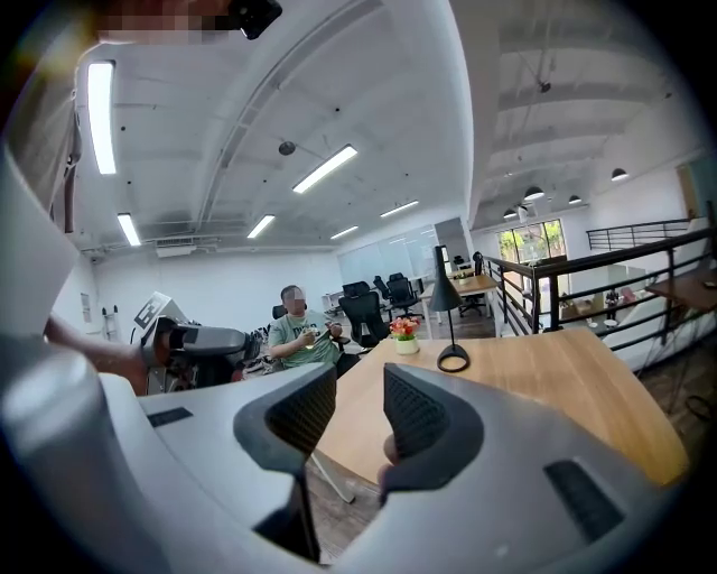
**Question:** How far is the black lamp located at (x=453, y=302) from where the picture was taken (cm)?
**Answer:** roughly 58.9 centimetres

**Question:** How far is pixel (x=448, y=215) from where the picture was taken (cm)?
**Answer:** roughly 473.7 centimetres

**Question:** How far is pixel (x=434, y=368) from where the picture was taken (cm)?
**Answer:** roughly 66.5 centimetres

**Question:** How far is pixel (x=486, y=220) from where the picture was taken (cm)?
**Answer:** roughly 489.1 centimetres

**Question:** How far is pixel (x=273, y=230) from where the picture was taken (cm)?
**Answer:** roughly 506.6 centimetres

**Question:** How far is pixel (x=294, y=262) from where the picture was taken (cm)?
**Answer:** roughly 584.6 centimetres

